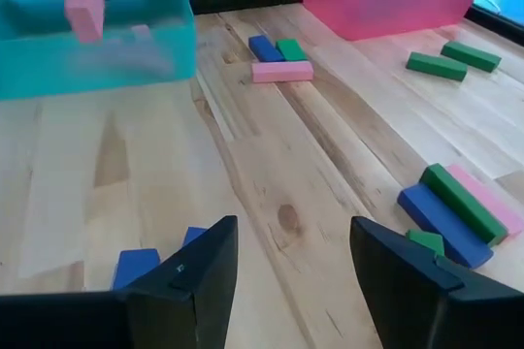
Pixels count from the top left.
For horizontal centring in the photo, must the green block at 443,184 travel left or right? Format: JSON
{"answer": "left"}
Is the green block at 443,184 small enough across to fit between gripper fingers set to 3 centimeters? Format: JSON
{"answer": true}
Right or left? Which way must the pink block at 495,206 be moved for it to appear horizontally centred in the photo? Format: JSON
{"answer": "left"}
